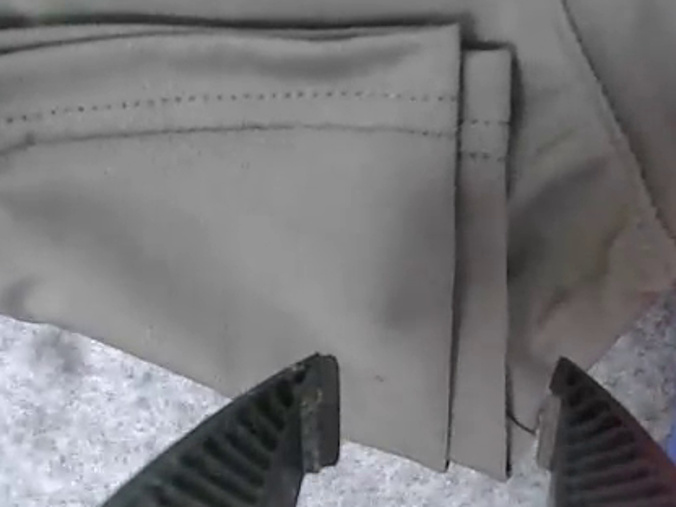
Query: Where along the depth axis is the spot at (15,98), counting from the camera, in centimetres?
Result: 14.0 centimetres
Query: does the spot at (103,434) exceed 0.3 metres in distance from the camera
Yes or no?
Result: no
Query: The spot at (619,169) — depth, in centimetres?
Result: 12.6 centimetres
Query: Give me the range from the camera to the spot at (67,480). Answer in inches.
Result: 7.2 inches
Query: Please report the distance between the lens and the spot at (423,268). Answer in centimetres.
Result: 13.9 centimetres
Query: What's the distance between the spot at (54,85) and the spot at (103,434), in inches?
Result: 3.3 inches
